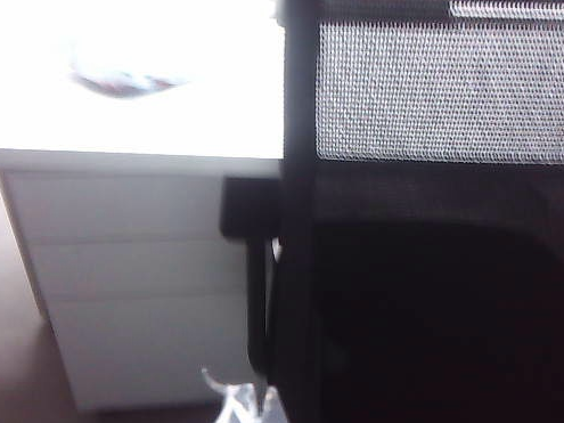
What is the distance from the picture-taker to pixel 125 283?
93.7 cm

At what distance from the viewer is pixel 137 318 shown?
984 millimetres

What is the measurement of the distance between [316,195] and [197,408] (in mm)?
817

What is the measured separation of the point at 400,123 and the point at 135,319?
72.7 centimetres

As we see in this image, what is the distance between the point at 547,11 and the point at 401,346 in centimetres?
37.4

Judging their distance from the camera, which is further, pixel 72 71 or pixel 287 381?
pixel 72 71

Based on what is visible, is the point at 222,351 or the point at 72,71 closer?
the point at 72,71

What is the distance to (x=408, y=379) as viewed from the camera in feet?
1.995

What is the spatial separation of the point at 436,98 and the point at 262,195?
28.7 centimetres

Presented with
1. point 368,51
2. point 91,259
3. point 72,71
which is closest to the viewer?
point 368,51

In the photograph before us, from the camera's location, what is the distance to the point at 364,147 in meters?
0.439

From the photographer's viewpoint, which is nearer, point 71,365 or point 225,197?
point 225,197

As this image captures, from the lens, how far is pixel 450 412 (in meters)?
0.635

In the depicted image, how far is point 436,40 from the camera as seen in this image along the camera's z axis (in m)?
0.376

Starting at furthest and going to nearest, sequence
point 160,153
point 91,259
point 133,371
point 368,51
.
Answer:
point 133,371
point 91,259
point 160,153
point 368,51

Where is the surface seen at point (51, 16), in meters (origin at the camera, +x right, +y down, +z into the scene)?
(-0.444, -0.377, 1.020)

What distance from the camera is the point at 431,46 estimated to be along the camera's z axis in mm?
379

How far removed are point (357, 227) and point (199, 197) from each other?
0.411 m

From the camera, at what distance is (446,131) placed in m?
0.427

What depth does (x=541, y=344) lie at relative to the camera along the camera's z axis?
1.892 feet

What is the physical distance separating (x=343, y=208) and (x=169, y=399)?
0.798m

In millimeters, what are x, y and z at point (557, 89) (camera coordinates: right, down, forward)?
(217, -96, 399)

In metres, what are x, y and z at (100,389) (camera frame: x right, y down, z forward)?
(-0.366, 0.360, 1.079)
